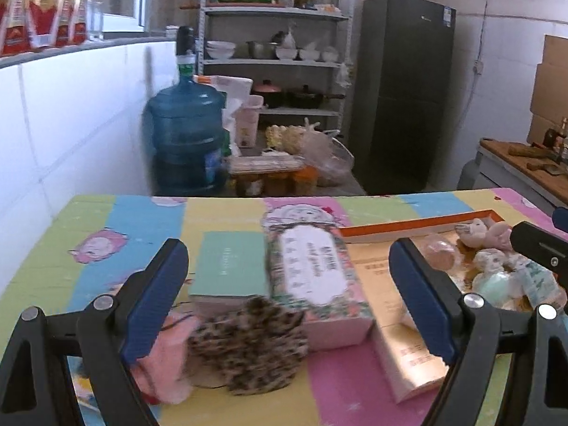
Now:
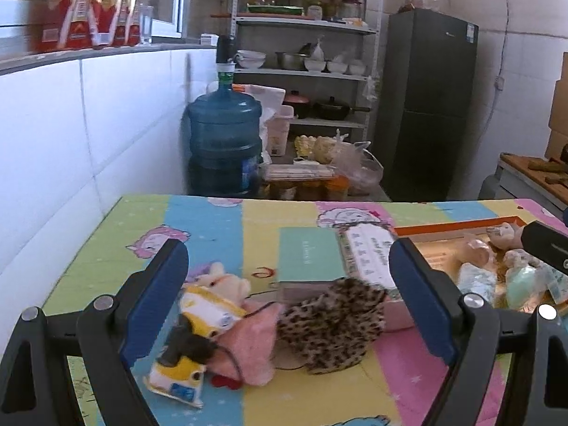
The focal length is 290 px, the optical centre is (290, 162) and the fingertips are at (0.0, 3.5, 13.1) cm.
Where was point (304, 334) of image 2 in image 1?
[222, 352]
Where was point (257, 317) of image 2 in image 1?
[173, 331]
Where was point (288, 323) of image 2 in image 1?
[200, 340]
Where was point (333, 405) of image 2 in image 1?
out of view
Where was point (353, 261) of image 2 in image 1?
[281, 271]
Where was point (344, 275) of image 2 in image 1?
[260, 291]
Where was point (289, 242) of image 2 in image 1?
[210, 249]
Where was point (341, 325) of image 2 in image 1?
[260, 346]
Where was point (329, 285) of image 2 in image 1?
[242, 302]
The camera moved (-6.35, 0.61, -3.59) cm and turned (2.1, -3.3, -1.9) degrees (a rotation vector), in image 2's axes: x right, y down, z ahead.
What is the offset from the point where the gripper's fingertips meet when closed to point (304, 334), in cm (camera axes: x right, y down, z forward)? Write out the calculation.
Match in image 1: (222, 352)
Lens distortion: too large to triangulate
Estimated depth ≈ 23.5 cm
Right of the camera ≈ 1.3 cm
Down from the camera ≈ 15.9 cm
From the fingertips = (right, down, depth) - fingertips = (1.3, 15.9, 23.5) - (0.0, 3.5, 13.1) = (1.3, 12.4, 10.4) cm
Would the fingertips close on that exact spot? no
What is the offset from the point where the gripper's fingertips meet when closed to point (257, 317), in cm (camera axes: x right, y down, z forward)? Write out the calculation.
Match in image 1: (173, 331)
Lens distortion: too large to triangulate
Estimated depth ≈ 23.2 cm
Right of the camera ≈ -2.9 cm
Down from the camera ≈ 13.8 cm
From the fingertips = (right, down, depth) - fingertips = (-2.9, 13.8, 23.2) - (0.0, 3.5, 13.1) = (-2.9, 10.3, 10.1) cm
Would the fingertips close on that exact spot? no
